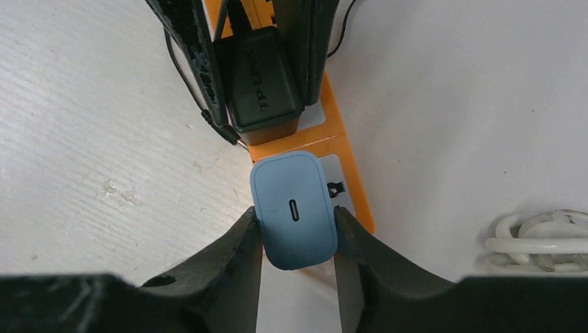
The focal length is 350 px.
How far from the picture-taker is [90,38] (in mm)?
210

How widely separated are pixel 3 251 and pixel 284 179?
17.9 cm

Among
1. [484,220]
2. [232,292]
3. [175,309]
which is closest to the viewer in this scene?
[175,309]

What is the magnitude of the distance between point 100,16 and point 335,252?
0.197 metres

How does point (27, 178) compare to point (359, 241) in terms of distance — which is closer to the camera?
point (359, 241)

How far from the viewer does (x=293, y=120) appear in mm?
130

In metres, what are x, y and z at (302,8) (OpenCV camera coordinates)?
(0.003, -0.046, 0.103)

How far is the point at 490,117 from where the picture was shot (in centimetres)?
20.5

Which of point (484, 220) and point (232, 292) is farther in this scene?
point (484, 220)

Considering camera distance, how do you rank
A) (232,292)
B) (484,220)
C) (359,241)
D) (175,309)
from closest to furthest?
(175,309) → (232,292) → (359,241) → (484,220)

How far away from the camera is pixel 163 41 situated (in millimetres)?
210

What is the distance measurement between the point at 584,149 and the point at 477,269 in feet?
0.318

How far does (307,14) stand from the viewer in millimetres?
104

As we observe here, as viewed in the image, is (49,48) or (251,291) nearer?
(251,291)

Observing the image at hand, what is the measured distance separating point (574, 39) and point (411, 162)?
128mm

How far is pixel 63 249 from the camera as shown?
19.7cm

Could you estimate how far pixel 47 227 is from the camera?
0.651 feet

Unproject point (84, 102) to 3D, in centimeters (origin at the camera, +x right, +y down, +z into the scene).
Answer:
(-12.2, -3.7, 20.6)

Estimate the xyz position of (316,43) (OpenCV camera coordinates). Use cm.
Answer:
(0.7, -3.9, 11.2)

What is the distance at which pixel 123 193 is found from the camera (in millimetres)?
200

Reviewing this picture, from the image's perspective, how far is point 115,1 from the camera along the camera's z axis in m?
0.213

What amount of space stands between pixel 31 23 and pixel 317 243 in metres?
0.216
